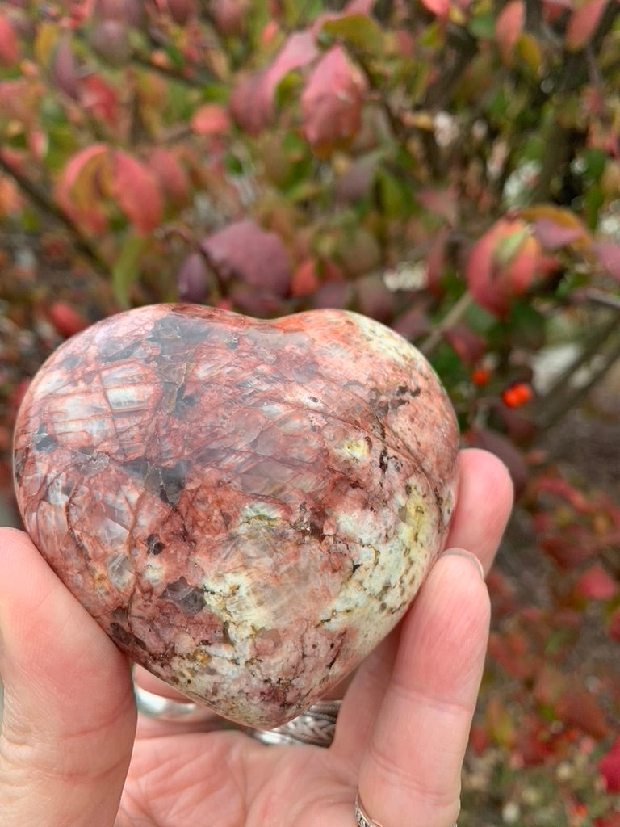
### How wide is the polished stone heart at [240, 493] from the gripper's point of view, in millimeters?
75 millimeters.

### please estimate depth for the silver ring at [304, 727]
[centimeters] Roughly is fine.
24 centimeters.

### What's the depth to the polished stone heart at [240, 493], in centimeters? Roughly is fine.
18 centimeters.

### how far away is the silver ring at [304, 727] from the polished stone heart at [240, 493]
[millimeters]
81 millimeters.

